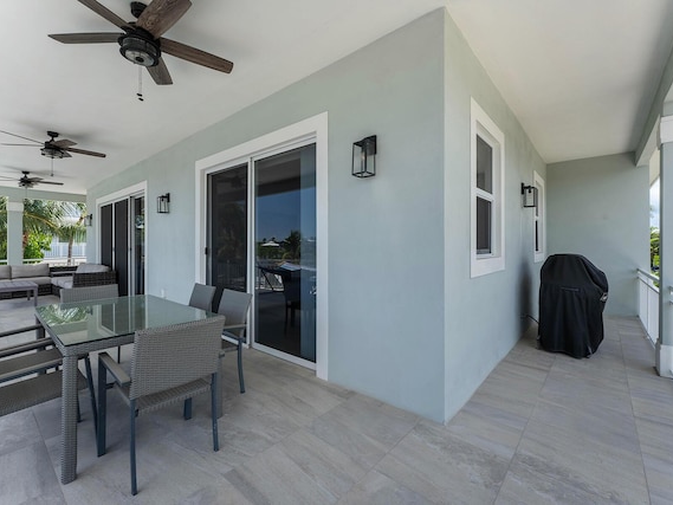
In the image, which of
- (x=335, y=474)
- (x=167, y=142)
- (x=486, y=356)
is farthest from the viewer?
(x=167, y=142)

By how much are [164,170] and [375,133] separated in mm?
4094

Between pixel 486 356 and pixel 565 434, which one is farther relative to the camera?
pixel 486 356

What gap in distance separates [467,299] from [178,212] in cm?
427

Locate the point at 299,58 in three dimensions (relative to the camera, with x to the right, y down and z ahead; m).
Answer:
(-0.32, -1.69, 2.78)

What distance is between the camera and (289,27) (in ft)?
7.98

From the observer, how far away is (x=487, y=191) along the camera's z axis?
3.16m

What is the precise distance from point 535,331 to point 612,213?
9.44 feet

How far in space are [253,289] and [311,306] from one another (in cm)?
97

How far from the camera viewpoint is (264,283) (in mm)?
3720

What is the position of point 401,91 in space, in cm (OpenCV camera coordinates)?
(49, -120, 237)

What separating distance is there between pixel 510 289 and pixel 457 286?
72.0 inches

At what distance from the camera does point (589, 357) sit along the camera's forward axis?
3492 mm

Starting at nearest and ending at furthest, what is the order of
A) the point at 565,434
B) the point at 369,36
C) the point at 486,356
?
the point at 565,434 < the point at 369,36 < the point at 486,356

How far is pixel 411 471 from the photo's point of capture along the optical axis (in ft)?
5.72

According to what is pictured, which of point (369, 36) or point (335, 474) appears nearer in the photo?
point (335, 474)

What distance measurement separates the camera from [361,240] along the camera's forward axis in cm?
262

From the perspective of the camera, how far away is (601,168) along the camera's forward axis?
18.5 feet

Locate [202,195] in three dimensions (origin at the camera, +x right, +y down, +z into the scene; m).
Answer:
(-1.86, -0.79, 4.43)

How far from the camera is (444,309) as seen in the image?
2.18 metres

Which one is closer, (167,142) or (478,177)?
(478,177)

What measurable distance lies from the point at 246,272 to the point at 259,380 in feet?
4.61

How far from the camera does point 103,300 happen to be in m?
3.02
